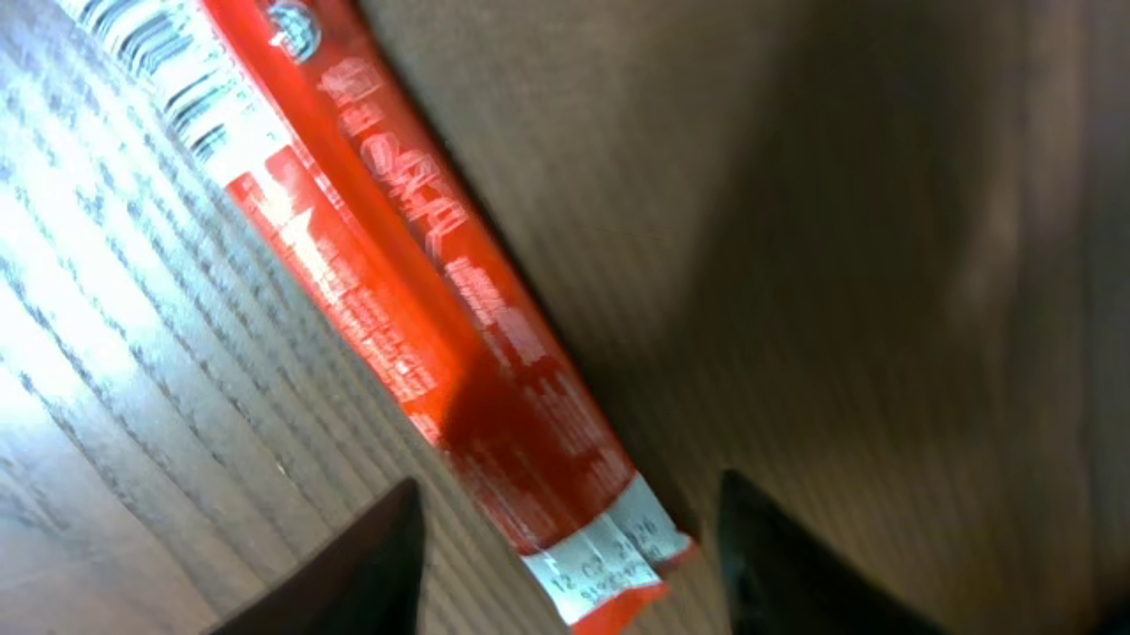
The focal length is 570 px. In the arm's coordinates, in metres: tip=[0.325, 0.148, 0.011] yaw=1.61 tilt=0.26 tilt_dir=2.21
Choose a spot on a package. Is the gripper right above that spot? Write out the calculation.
Package: at (295, 124)
Going straight down, the gripper lands at: (545, 486)
Error right in the image ≈ -0.036 m
Error up in the image ≈ 0.063 m
Image right, in the arm's axes = (cos(yaw), sin(yaw)) = (cos(1.61), sin(1.61)) = (-0.039, 0.999)
Image up, in the arm's axes = (-sin(yaw), cos(yaw)) = (-0.999, -0.039)
Move = error right · image right + error up · image up = -0.036 · (-0.039, 0.999) + 0.063 · (-0.999, -0.039) = (-0.062, -0.038) m
Target = tip + move = (0.325, 0.148) + (-0.062, -0.038) = (0.263, 0.110) m
Distance to move = √((-0.062)² + (-0.038)²) = 0.073 m
Lined up (within 0.02 m)? 0.073 ≥ 0.02, so no
